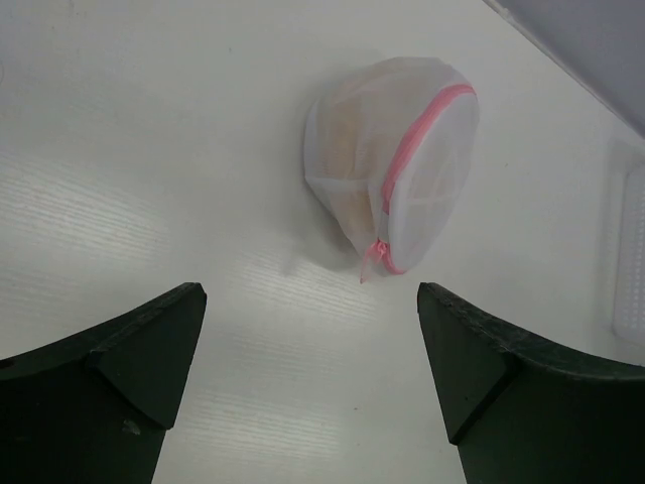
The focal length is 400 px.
### In terms of depth, which comes first from the camera: the laundry bag @ (393, 166) or the spot @ (348, 132)?
The laundry bag.

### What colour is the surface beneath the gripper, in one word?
White

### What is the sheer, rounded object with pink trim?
A mesh laundry bag

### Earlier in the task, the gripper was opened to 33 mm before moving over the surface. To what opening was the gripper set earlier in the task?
The gripper was opened to 33 mm.

### What depth would a depth sensor at the camera report for the spot at pixel (485, 137)?
494 mm.

### the spot at pixel (611, 189) further than 400 mm from cam
Reply YES or NO.
YES.

### Estimate the camera's range to the white table @ (152, 151).
315 mm.

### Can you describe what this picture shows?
Two dark gripper fingers are above a pale surface where a white mesh bag with pink trim is lying, with parts of other pale objects at the right edge.

